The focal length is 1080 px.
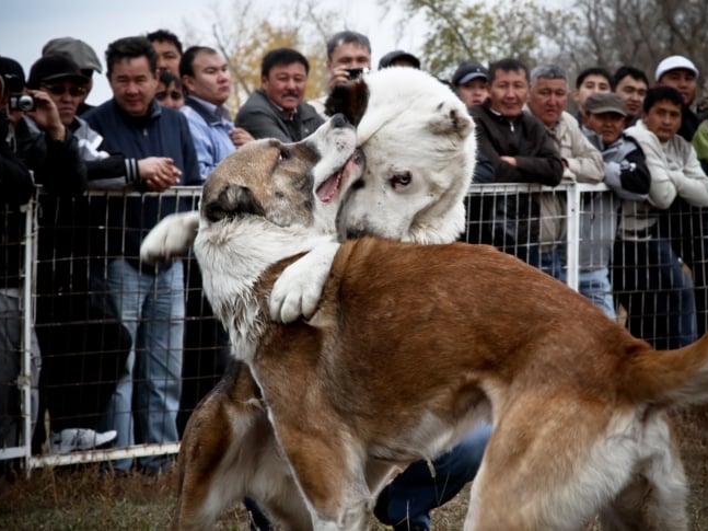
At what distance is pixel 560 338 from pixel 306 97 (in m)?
23.4

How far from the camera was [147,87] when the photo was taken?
7.09 meters

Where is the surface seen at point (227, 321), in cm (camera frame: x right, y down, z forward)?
(-50, 22, 422)

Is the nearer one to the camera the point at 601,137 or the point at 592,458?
the point at 592,458

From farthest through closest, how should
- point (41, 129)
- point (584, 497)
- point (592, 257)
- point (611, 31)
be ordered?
point (611, 31) > point (592, 257) > point (41, 129) > point (584, 497)

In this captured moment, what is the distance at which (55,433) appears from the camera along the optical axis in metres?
6.59

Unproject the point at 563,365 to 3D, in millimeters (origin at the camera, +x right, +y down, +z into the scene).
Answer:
(668, 318, 3436)

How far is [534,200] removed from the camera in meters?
7.97

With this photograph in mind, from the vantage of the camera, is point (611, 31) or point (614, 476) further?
point (611, 31)

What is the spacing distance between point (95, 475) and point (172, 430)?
27.2 inches

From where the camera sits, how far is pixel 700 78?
86.7 feet

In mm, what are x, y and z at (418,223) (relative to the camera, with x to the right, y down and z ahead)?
(287, -185, 4780)

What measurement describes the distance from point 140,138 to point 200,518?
334 centimetres

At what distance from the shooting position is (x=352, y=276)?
13.3 feet

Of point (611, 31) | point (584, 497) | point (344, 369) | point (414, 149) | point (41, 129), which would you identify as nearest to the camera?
point (584, 497)

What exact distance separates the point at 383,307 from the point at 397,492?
121 centimetres

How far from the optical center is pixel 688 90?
10.2 meters

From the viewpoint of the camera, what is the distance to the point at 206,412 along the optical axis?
446 cm

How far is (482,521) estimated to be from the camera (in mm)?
3340

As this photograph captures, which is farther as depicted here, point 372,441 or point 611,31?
point 611,31

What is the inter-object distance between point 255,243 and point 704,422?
17.4ft

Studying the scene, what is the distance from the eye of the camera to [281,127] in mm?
7479

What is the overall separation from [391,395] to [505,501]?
26.0 inches
